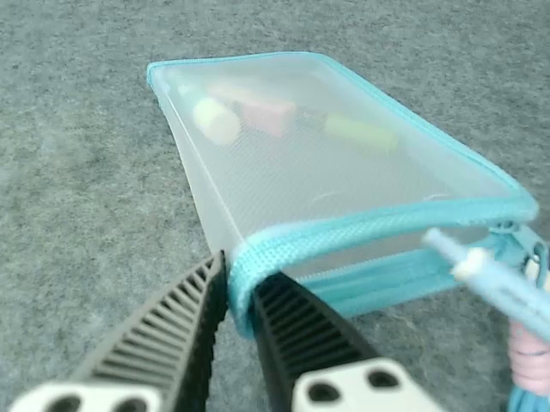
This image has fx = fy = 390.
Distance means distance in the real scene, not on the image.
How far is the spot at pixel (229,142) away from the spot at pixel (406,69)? Roughly 161 mm.
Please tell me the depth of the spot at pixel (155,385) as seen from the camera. Roughly 76 mm.
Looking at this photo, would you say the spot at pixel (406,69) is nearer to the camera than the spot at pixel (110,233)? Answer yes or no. No.
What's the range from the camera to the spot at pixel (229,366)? Roughly 178 mm.
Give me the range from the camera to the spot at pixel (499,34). Roughly 311 mm.
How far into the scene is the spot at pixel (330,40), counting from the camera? Roughly 303 mm.
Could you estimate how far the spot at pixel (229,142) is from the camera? Roughly 210 mm.
